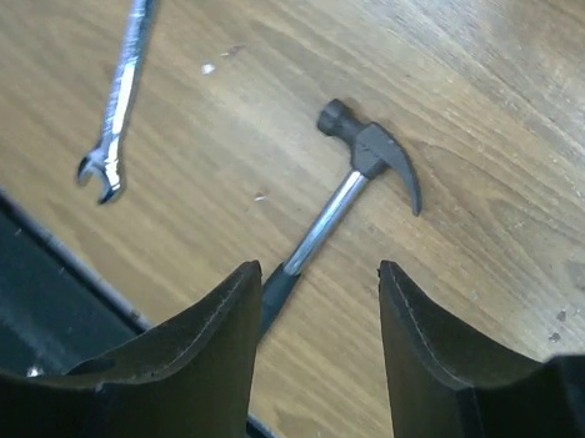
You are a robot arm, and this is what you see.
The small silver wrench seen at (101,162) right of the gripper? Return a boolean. False
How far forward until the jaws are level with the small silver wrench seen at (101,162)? 12.1 centimetres.
